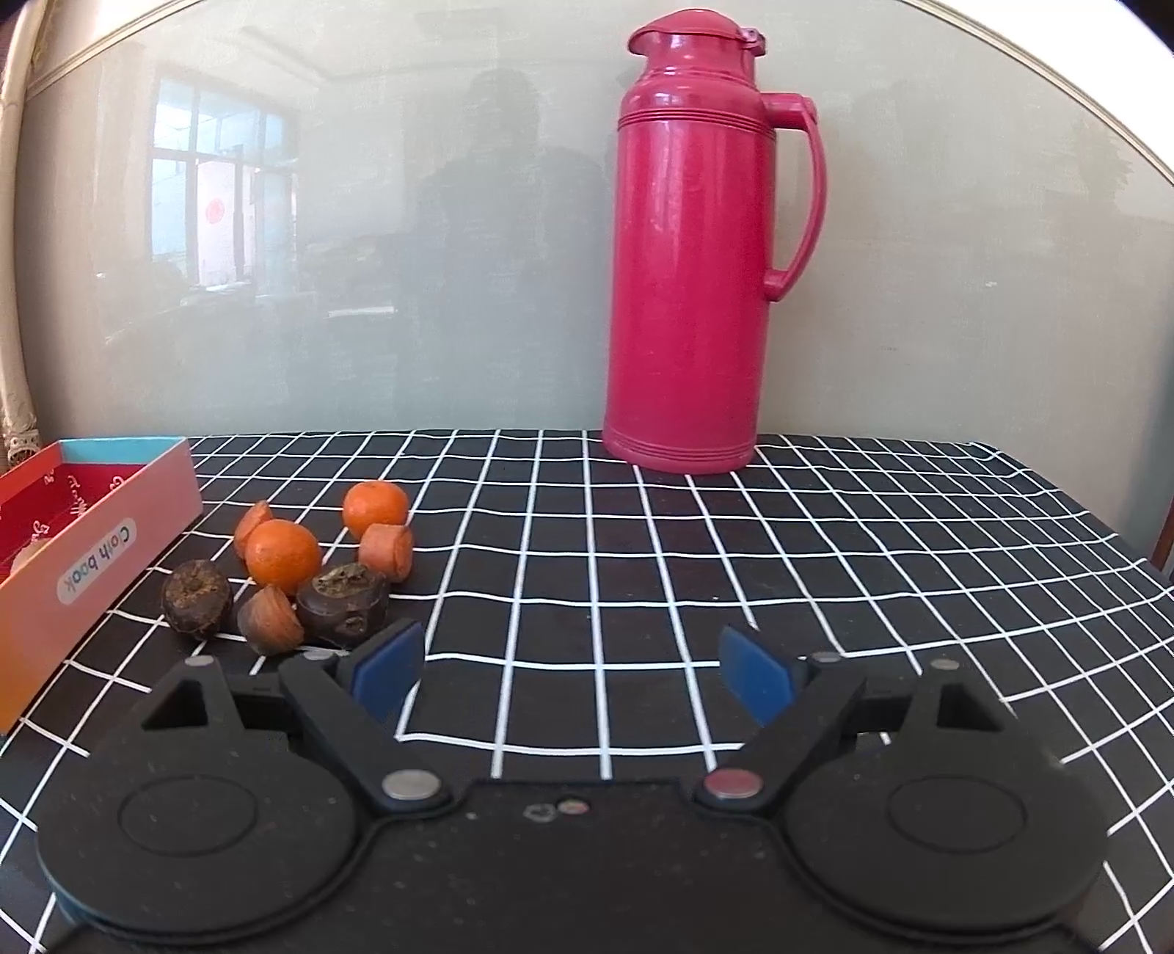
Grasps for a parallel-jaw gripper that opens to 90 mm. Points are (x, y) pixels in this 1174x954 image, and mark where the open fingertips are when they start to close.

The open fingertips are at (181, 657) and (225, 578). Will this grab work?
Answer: Yes

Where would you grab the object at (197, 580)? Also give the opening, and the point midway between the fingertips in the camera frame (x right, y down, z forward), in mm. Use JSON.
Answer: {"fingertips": [[183, 670], [227, 569]], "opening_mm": 85, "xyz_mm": [-188, 58, 227]}

